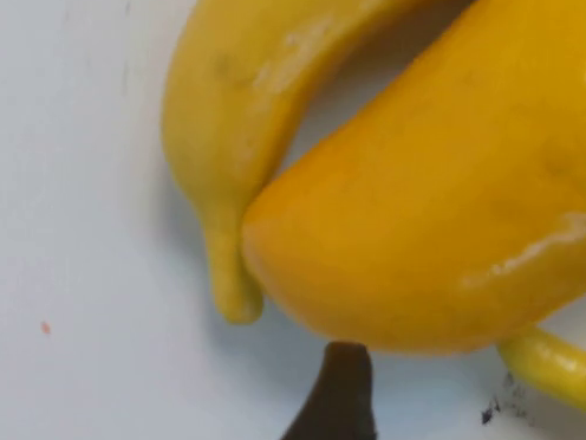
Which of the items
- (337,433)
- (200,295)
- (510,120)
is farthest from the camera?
(200,295)

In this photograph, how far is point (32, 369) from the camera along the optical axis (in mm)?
223

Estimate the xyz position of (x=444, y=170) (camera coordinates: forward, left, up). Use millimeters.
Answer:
(135, -29, 9)

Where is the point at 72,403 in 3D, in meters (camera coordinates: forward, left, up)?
(0.222, 0.068, -0.057)

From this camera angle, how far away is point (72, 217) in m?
0.214

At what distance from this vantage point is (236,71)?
163 mm

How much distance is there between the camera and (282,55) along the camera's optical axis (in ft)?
0.525

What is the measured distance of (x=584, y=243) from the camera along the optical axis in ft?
0.428

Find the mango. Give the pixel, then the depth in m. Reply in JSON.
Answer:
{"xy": [473, 178], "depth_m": 0.132}

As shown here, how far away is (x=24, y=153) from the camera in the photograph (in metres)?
0.214

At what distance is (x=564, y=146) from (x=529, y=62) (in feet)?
0.054

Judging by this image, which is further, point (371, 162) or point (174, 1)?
point (174, 1)

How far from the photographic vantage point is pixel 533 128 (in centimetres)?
12.7

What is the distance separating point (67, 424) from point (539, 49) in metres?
0.176

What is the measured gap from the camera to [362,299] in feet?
0.478

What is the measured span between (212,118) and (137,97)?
4.7cm

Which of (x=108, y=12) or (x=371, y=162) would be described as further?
(x=108, y=12)

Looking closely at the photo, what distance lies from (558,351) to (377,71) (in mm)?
85
